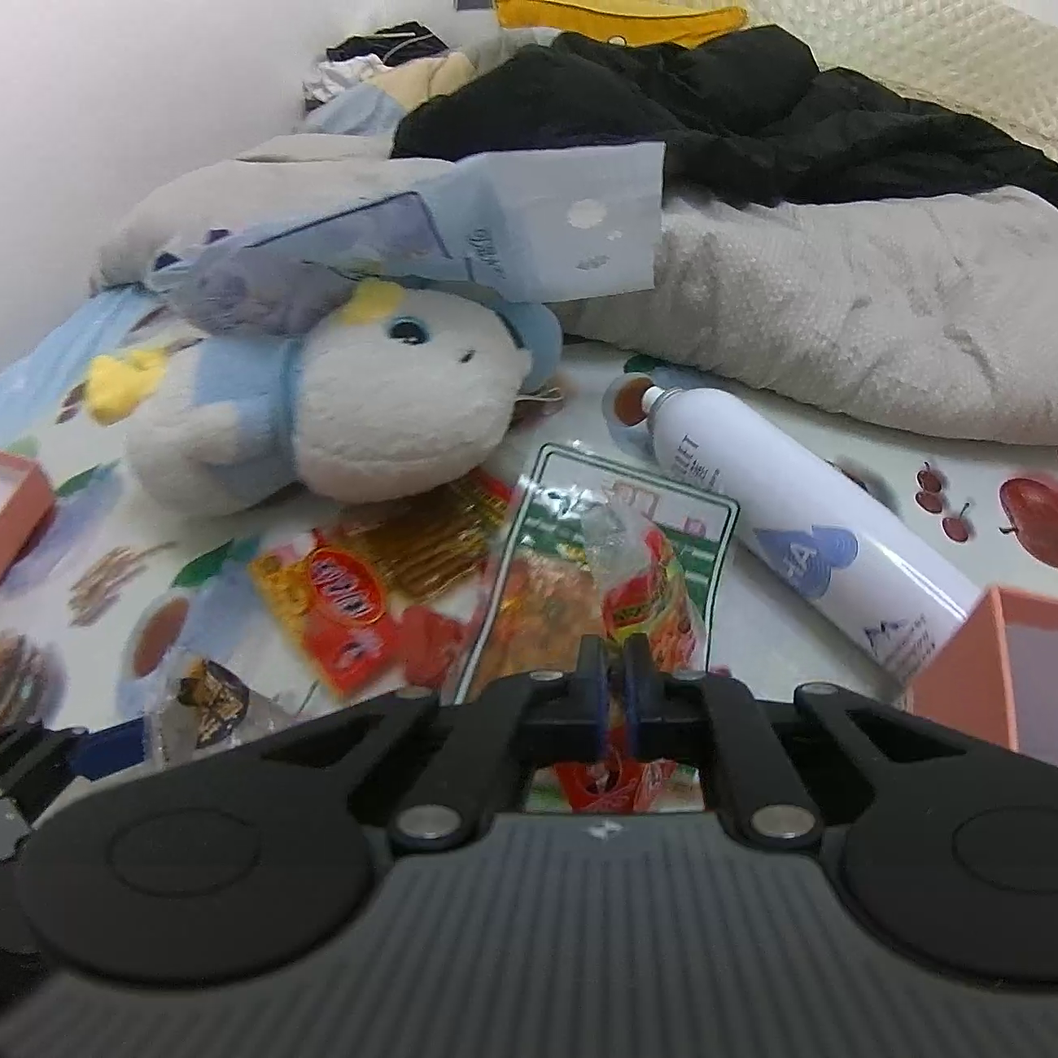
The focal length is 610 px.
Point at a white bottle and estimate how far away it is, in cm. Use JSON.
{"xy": [840, 548], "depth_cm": 25.5}
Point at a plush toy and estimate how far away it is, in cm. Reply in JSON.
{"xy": [396, 395], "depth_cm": 26.0}
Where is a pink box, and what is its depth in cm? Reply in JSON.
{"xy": [1047, 662], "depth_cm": 16.8}
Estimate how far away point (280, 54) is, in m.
1.075
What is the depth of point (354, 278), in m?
0.280
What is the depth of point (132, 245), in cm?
47.6
